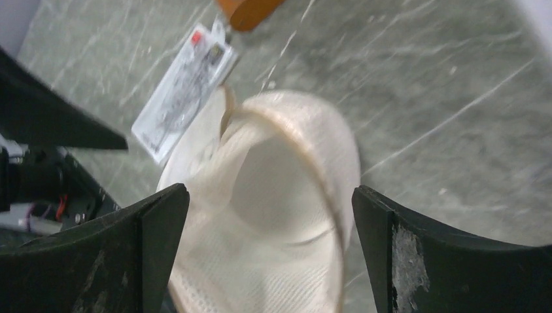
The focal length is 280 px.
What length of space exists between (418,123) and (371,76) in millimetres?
64

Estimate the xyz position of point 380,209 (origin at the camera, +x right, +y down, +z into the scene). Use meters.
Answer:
(0.040, 0.020, 0.106)

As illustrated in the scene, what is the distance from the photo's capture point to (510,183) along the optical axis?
22.7 cm

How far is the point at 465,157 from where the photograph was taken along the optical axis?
9.46 inches

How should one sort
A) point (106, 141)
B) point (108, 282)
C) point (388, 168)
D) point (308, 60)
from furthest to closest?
1. point (308, 60)
2. point (388, 168)
3. point (106, 141)
4. point (108, 282)

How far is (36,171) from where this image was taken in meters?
0.415

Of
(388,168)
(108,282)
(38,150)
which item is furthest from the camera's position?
(38,150)

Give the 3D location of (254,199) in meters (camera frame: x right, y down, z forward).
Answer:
(-0.024, 0.048, 0.319)

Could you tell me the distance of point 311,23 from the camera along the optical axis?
30.6 centimetres

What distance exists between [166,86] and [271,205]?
21.7 cm

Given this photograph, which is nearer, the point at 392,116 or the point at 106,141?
the point at 106,141

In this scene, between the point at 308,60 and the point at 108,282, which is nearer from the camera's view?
the point at 108,282

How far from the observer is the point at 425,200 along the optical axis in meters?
0.251

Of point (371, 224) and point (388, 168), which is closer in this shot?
point (371, 224)

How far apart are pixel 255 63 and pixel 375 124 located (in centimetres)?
15.4

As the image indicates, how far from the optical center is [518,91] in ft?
0.749

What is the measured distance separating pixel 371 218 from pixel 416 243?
39 mm

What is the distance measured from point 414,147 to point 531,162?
0.086 m

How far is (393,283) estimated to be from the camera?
9.5 centimetres

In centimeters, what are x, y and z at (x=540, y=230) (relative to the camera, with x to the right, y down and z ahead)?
(20.8, 5.8, 21.7)

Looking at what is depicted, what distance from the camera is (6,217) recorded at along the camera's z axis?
1.620 ft

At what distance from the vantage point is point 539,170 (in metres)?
0.220
